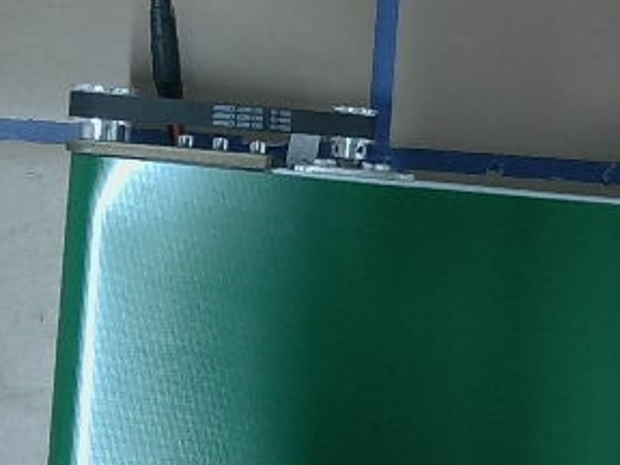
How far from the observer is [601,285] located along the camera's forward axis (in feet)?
1.264

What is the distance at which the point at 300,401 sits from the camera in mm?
391

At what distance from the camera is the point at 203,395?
390 millimetres

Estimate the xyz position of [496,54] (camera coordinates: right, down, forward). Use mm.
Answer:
(85, -81, 457)

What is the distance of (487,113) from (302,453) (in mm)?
177

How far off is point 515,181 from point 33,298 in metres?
0.232

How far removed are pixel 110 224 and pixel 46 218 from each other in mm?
100

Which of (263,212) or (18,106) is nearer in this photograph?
(263,212)

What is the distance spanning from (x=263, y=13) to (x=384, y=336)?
6.37 inches

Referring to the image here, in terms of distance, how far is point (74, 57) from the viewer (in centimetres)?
45.7

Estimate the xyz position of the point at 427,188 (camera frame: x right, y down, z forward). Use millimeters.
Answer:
(44, -17, 380)

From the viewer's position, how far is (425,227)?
0.382 m

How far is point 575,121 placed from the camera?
0.462m

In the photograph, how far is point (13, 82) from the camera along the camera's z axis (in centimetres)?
45.9

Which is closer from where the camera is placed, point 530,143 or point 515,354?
point 515,354

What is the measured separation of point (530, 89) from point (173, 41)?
0.539 feet

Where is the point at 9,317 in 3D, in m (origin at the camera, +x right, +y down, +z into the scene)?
(-0.142, 0.040, 0.475)

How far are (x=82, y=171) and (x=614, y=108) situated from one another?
0.795ft

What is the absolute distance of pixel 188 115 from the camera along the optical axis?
1.306 ft

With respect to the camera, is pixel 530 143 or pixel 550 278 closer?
pixel 550 278

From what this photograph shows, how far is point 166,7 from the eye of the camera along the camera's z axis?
0.450 m
